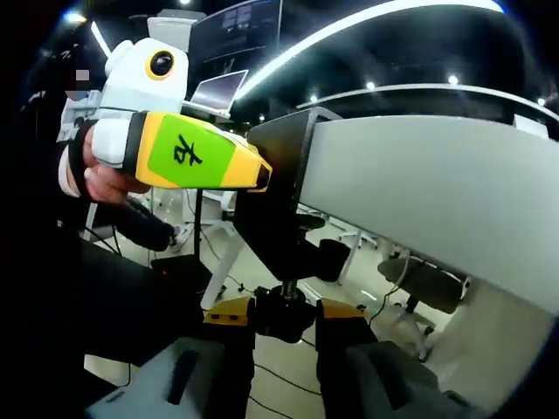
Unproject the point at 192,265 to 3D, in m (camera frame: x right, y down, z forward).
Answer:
(-0.599, 0.350, 1.009)

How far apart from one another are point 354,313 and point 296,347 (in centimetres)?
83.5

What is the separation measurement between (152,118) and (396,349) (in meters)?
0.121

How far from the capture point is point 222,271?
2.385ft

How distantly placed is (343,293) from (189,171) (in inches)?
55.09

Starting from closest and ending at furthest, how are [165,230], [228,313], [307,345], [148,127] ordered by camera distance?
[148,127] → [228,313] → [307,345] → [165,230]

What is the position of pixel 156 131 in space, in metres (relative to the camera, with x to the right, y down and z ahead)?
(-0.042, -0.025, 0.044)

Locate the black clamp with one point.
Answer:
(275, 209)

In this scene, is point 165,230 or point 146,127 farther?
point 165,230

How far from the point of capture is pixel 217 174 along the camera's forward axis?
0.160 feet

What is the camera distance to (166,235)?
1.080 m

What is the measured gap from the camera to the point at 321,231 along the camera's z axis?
2.838m

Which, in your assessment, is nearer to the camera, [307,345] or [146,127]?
[146,127]

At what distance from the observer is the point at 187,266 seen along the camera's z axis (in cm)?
97.7

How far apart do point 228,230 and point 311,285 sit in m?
1.002

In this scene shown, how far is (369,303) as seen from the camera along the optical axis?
3.660 ft

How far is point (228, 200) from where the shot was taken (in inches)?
55.21

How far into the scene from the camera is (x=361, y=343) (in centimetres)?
5.6
